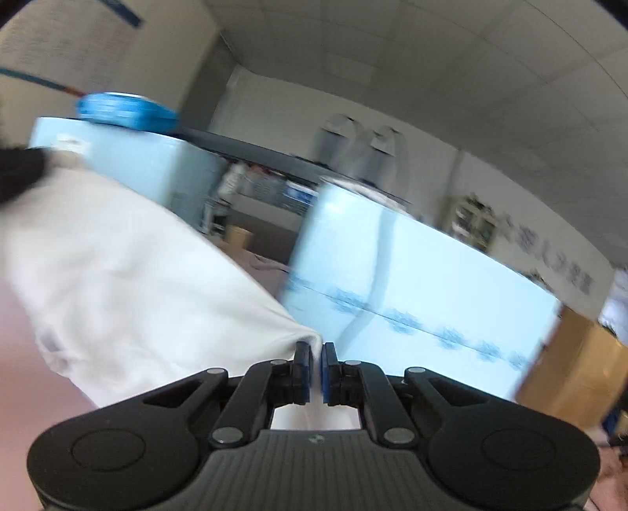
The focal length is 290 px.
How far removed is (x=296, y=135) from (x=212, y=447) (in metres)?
4.283

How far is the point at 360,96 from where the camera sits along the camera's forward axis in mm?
3550

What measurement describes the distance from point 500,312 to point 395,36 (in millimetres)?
2810

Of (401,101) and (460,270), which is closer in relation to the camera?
(460,270)

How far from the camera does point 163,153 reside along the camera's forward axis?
40.0 centimetres

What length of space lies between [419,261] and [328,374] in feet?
1.072

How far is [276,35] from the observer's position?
248.6cm

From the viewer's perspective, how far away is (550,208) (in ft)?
11.854

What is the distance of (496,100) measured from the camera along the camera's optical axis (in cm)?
220.5

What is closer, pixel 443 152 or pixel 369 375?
pixel 369 375

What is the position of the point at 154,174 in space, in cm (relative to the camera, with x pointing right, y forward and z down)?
(-25.8, 41.2, -17.0)

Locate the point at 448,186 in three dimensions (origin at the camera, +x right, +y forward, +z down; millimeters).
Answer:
(1968, 3755, -1316)

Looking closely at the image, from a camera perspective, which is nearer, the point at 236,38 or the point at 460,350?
the point at 460,350

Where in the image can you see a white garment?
[130,283]

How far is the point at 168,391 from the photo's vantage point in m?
0.071

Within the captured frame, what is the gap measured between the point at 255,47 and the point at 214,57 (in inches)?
22.83

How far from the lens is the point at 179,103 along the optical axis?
2522 millimetres

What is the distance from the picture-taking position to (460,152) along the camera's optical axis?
363.5 cm
